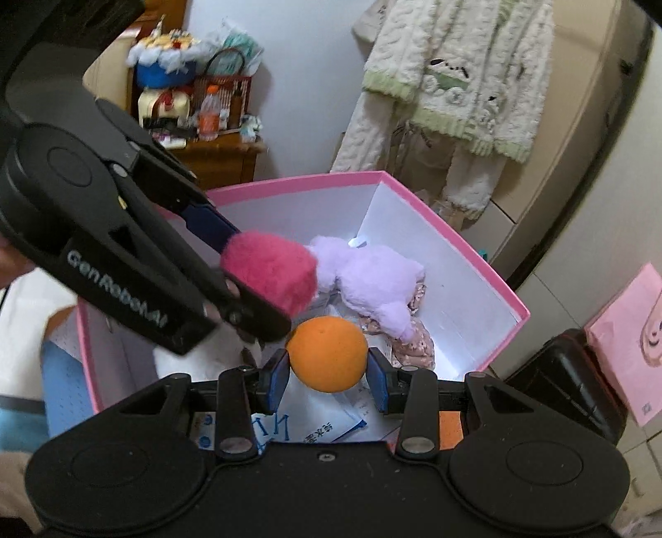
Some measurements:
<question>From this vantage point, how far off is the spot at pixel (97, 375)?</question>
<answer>10.7 cm</answer>
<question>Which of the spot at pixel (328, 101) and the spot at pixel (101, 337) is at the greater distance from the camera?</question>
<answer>The spot at pixel (328, 101)</answer>
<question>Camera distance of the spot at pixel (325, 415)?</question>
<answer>19.8 cm</answer>
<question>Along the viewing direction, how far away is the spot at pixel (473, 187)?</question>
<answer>90.2 cm</answer>
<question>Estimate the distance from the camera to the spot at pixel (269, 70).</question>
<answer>94.3 cm</answer>
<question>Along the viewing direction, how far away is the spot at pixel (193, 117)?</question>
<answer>79.2 cm</answer>
